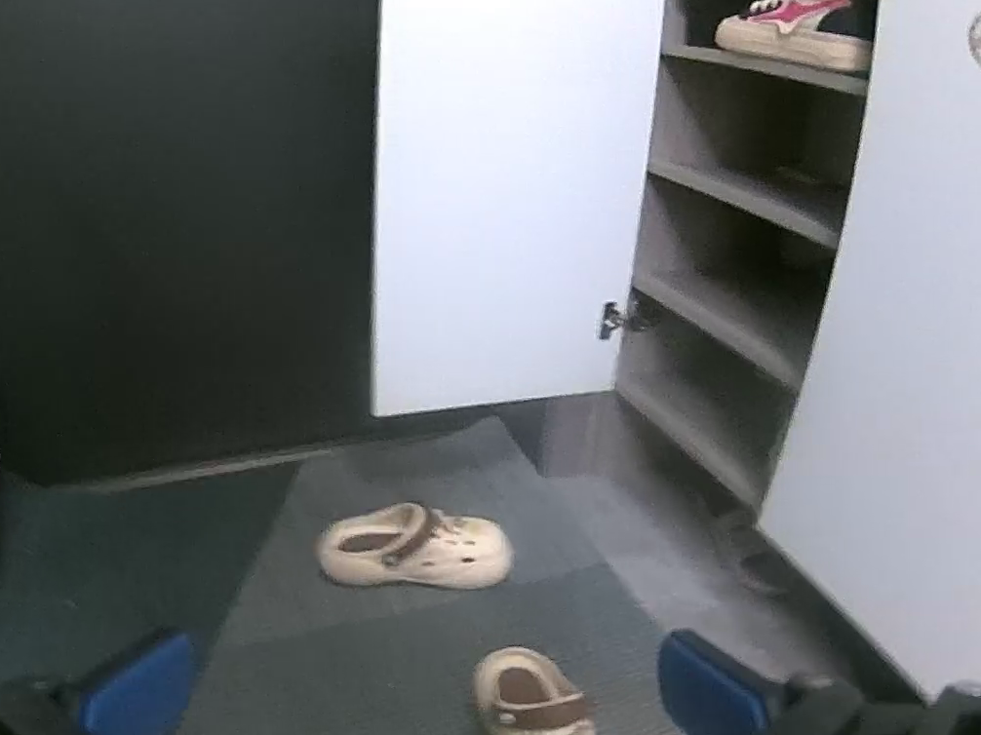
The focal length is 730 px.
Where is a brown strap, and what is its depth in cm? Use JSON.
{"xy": [565, 712], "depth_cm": 71.2}
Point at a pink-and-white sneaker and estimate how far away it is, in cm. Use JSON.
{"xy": [819, 24], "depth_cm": 59.2}
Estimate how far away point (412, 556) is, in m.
0.967
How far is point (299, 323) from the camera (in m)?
1.115
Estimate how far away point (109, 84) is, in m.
0.826
